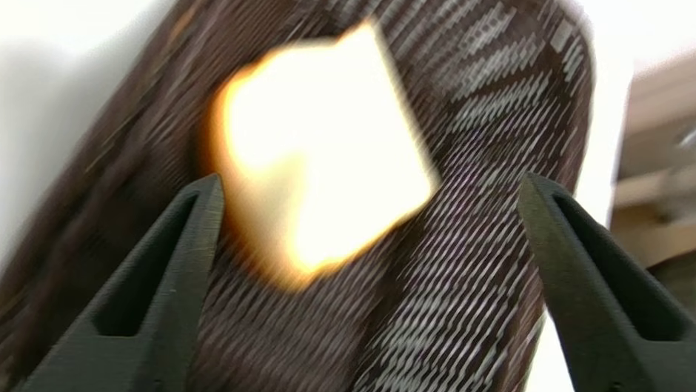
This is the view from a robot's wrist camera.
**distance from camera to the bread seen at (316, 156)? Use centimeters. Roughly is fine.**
about 24 centimeters

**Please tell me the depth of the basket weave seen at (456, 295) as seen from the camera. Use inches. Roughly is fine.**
about 10 inches

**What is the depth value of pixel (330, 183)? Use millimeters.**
about 245 millimeters

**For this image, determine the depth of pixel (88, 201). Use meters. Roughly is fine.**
about 0.15 meters

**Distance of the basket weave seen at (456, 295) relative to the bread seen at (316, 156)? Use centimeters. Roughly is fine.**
about 11 centimeters

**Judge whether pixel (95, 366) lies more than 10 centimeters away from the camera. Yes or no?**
no

